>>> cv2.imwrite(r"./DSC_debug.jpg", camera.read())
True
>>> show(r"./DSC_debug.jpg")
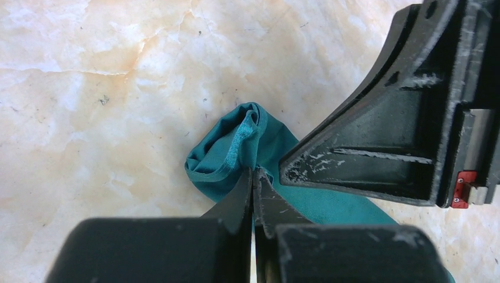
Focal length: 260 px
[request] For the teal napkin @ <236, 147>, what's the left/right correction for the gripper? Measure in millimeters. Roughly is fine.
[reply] left by 10 mm
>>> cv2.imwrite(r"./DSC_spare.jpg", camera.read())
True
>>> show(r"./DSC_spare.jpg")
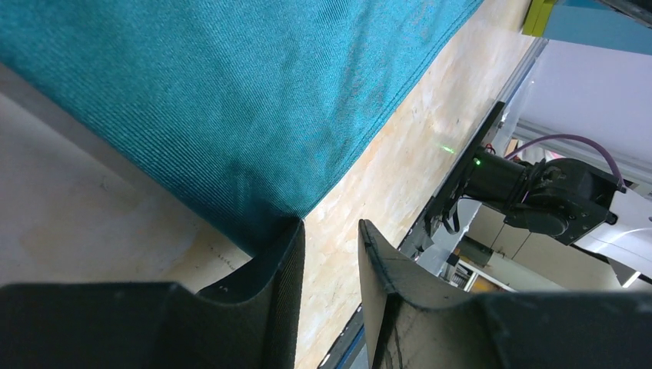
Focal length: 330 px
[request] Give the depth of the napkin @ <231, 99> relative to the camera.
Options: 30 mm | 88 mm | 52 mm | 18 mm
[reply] 88 mm
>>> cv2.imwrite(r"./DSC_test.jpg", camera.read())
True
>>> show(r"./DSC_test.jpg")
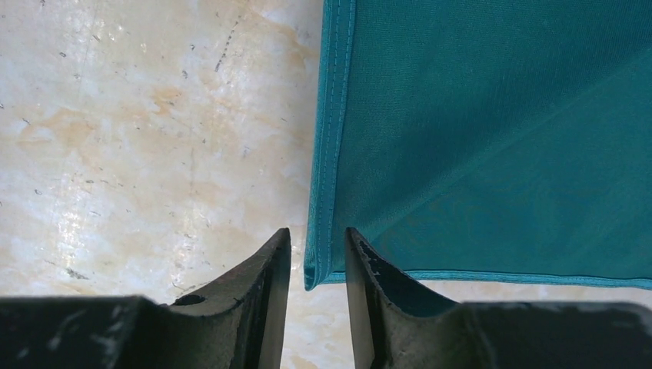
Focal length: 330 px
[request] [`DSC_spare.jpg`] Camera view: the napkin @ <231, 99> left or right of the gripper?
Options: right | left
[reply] left
